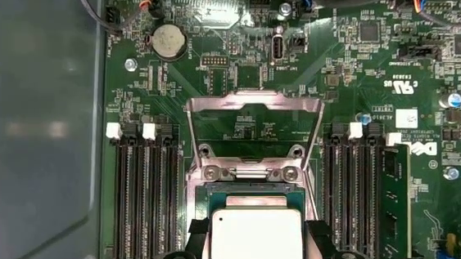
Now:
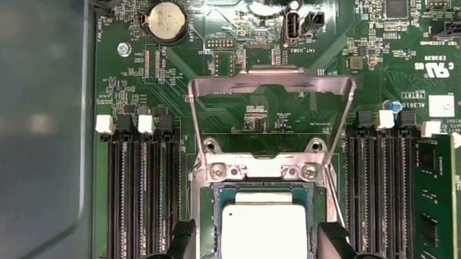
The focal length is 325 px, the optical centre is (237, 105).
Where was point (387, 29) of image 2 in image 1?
[361, 51]
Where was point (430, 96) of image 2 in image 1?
[397, 110]
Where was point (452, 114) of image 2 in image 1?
[415, 126]
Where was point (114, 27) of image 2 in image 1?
[122, 45]
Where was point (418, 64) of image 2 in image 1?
[386, 82]
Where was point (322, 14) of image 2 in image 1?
[303, 37]
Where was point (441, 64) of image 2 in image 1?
[407, 82]
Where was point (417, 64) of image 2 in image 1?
[386, 82]
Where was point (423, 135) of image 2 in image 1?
[387, 144]
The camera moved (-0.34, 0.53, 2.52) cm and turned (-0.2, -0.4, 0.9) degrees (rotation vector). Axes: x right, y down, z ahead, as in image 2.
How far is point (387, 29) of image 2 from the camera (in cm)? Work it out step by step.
In image 1: (361, 51)
Lens distortion: small
Without the rotation = (361, 51) rotated by (0.2, 0.4, -0.9) degrees = (363, 48)
Parallax in x = 363 - 387 = -24 px
Pixels from centre = 363 - 237 = 126 px
Depth = (focal length * move right - pixels from centre * move ahead) / parallax = (325 * (-0.34) - 126 * 2.52) / (-24) = (-110.5 - 317.52) / (-24) = -428.02 / (-24) = 17.8 cm
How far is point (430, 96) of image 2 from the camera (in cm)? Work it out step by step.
In image 1: (397, 110)
Lens distortion: small
Without the rotation = (397, 110) rotated by (0.2, 0.4, -0.9) degrees = (400, 106)
Parallax in x = 400 - 430 = -30 px
Pixels from centre = 400 - 237 = 163 px
Depth = (focal length * move right - pixels from centre * move ahead) / parallax = (325 * (-0.34) - 163 * 2.52) / (-30) = (-110.5 - 410.76) / (-30) = -521.26 / (-30) = 17.4 cm
